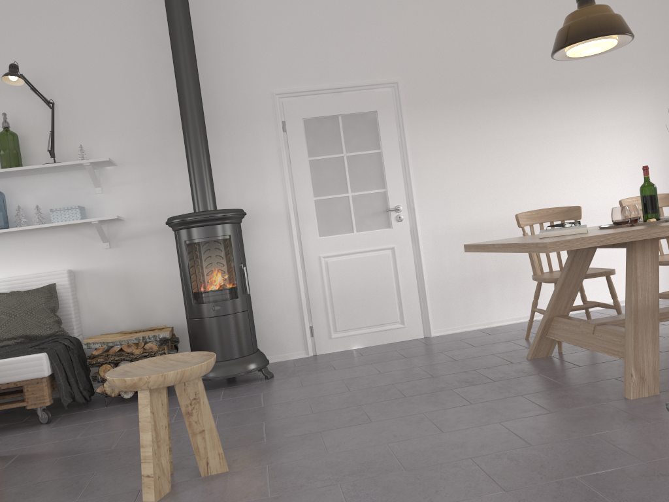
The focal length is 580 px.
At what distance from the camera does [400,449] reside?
2361 millimetres

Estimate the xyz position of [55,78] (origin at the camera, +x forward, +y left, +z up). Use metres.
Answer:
(4.27, 2.05, 1.27)

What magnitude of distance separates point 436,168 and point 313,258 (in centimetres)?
123

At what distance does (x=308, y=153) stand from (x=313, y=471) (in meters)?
2.82

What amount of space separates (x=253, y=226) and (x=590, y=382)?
2614 millimetres

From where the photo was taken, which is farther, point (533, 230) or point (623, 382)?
point (533, 230)

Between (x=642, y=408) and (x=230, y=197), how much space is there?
3089 mm

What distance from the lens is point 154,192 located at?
4.37 meters

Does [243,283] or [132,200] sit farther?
[132,200]

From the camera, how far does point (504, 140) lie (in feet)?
15.6

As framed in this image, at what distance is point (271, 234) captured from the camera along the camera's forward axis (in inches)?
177

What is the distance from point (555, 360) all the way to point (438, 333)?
4.40ft

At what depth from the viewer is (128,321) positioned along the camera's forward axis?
4.34 metres

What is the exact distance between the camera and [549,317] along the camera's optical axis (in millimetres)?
3448

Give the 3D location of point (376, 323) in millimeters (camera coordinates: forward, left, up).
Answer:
(4616, -336, -575)

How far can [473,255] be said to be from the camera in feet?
15.5

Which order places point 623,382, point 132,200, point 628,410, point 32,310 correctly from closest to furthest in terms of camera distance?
point 628,410, point 623,382, point 32,310, point 132,200

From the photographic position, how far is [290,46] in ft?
14.8

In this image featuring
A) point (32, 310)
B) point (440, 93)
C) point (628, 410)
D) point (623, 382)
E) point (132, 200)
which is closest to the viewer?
point (628, 410)

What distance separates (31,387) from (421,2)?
3.96m

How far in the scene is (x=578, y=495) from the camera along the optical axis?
1.79 m

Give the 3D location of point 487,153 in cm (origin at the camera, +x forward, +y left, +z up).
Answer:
(475, -125, 80)

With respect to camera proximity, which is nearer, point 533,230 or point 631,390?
point 631,390
